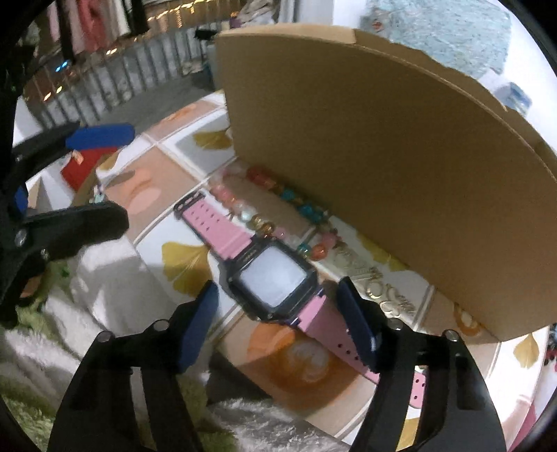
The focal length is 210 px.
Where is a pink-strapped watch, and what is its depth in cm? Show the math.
Pixel: (269, 280)
Endpoints: (257, 319), (302, 258)
Apparent size = sqrt((302 - 257)^2 + (319 - 258)^2) = 76 px
Physical size: about 3.9 cm
Distance from the camera = focal length * physical size / apparent size = 210 * 3.9 / 76 = 10.8 cm
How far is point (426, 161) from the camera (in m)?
0.069
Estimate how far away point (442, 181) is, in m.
0.068
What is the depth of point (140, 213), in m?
0.134
